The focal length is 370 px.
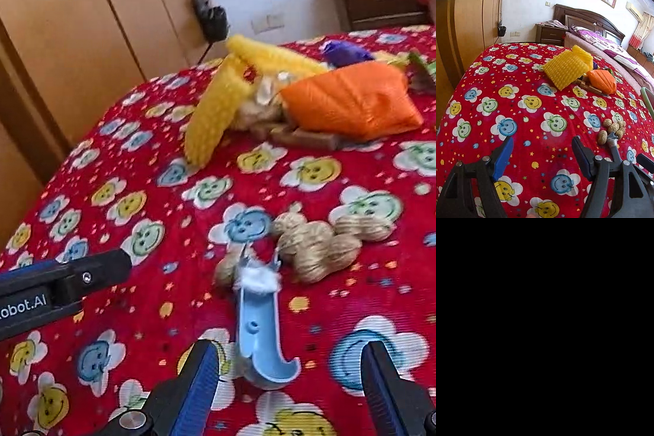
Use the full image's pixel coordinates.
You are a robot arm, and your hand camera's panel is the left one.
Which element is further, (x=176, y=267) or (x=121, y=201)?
(x=121, y=201)

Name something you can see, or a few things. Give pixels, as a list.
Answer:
- yellow foam net (212, 117)
- orange foam net (349, 105)

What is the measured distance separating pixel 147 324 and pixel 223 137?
177mm

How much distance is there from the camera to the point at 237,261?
0.584ft

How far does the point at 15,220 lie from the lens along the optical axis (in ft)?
1.754

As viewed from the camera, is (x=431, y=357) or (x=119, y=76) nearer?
(x=431, y=357)

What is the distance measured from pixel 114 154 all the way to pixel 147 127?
0.050m

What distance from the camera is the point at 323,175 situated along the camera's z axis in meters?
0.219

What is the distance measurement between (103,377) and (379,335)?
137 mm

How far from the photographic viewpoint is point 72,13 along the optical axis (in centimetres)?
62.4

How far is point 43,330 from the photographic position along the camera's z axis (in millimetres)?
223

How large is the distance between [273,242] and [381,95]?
0.399 feet

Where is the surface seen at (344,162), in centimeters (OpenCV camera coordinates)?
(7.8, -3.6, 21.9)

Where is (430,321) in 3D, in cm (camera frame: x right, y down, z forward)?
(8.4, 4.1, 12.4)

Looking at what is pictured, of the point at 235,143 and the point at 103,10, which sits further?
the point at 103,10

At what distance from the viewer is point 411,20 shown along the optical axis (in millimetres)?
1360

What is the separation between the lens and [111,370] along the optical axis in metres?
0.172

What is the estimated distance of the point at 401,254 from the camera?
0.153 meters
